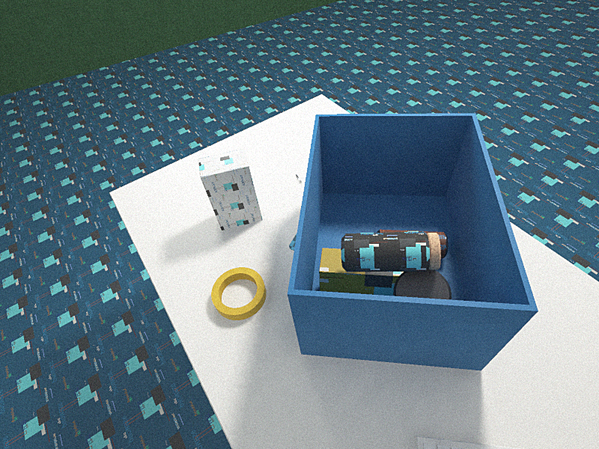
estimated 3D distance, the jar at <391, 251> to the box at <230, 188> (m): 0.37
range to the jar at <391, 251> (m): 0.53
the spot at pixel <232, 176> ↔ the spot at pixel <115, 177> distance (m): 1.50
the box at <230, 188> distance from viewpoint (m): 0.74
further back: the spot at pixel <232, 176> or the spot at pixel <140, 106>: spot at pixel <140, 106>
